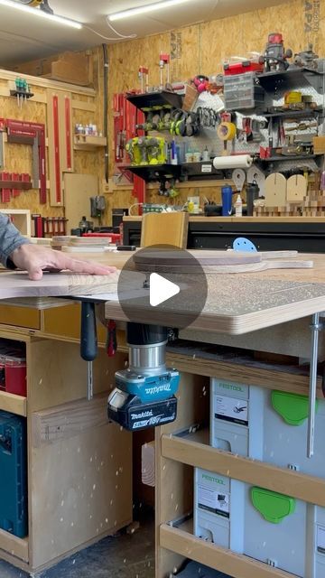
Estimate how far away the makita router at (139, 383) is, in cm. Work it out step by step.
Edge pixels: (152, 325), (139, 430)
Actual span ≈ 17.1 cm
Span in pixels = sqrt((152 - 139)^2 + (430 - 325)^2) = 106 px
Focal length ≈ 600 px
Depth = focal length * actual span / span in pixels = 600 * 17.1 / 106 = 96.8 cm
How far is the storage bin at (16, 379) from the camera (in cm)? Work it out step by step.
Edge pixels: (15, 357), (15, 395)
Actual span ≈ 12.6 cm
Span in pixels = 395 - 357 = 38 px
Depth = focal length * actual span / span in pixels = 600 * 12.6 / 38 = 198.9 cm
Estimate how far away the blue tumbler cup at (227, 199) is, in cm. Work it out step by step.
Edge pixels: (227, 185), (227, 216)
Actual span ≈ 21.4 cm
Span in pixels = 216 - 185 = 31 px
Depth = focal length * actual span / span in pixels = 600 * 21.4 / 31 = 414.2 cm
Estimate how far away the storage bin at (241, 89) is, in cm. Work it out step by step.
Edge pixels: (223, 92), (264, 92)
Actual span ≈ 31.8 cm
Span in pixels = 264 - 223 = 41 px
Depth = focal length * actual span / span in pixels = 600 * 31.8 / 41 = 465.4 cm
